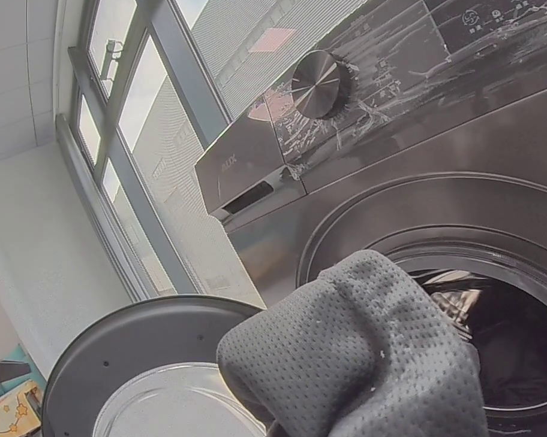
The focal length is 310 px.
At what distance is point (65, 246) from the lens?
11.197ft

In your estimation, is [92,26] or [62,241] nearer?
[92,26]

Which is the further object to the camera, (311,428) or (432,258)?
(432,258)

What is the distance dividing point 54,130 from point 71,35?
1.580 metres

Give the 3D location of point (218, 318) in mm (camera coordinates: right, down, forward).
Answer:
(-74, 129, 393)

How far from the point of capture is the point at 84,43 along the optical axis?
8.292 feet

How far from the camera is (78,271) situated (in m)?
3.414

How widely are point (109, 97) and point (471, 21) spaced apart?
9.652ft

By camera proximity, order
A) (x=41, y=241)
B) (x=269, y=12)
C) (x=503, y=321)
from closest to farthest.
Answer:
(x=503, y=321), (x=269, y=12), (x=41, y=241)

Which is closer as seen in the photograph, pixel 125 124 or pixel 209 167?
pixel 209 167

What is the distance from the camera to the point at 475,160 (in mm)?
198

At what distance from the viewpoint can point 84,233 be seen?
3558mm

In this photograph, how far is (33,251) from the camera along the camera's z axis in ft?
10.585

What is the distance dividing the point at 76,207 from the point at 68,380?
3.923 m

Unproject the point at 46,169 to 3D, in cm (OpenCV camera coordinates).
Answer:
(-288.1, -65.3, 352.8)

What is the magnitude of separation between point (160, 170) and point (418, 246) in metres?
2.291

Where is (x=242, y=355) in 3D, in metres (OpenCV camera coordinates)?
(-0.009, 0.037, 0.079)

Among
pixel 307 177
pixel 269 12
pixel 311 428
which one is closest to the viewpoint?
pixel 311 428

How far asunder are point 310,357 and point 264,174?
0.299 metres

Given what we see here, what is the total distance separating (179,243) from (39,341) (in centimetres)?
224.8

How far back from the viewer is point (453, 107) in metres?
0.193

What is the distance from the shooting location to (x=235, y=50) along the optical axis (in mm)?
1297

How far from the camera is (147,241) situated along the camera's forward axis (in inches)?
117.55
